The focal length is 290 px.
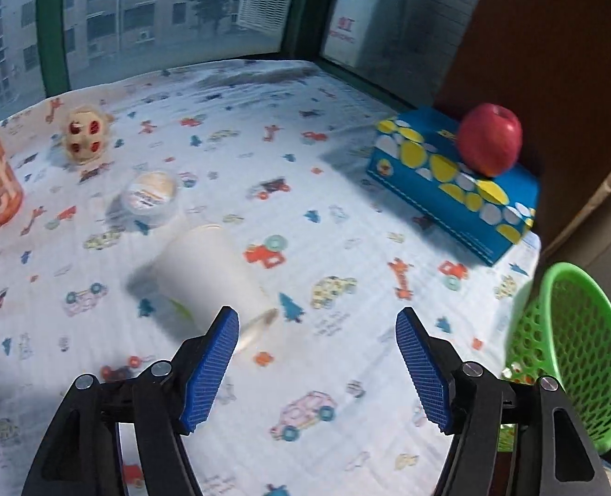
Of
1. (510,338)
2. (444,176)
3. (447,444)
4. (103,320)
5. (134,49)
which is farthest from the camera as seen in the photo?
(134,49)

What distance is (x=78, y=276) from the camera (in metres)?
0.219

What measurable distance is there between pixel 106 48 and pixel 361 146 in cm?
54.4

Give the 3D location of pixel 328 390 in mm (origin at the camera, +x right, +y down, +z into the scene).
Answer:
(17, 113, 206)

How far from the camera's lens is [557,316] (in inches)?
12.54

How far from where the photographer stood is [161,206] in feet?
0.857

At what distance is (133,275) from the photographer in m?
0.236

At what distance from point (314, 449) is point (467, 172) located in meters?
0.315

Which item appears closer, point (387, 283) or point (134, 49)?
point (387, 283)

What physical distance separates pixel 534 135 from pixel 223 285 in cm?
44.9

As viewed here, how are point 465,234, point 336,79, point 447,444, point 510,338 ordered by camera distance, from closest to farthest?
point 447,444, point 510,338, point 465,234, point 336,79

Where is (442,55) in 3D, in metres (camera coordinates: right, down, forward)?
(0.531, -0.756, 0.840)

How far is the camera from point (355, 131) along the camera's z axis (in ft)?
1.501

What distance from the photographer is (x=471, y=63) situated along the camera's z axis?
0.316 metres

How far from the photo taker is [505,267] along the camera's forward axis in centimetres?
31.3

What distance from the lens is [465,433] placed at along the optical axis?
0.049 metres

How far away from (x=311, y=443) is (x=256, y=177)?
0.965ft

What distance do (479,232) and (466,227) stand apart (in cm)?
1.7

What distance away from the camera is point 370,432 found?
18.5 centimetres

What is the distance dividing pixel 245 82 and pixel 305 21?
27.9 cm

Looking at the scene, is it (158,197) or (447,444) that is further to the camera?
(158,197)

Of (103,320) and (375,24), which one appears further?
(375,24)

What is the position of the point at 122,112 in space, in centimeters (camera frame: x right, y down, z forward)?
(-34.0, -24.4, 40.2)
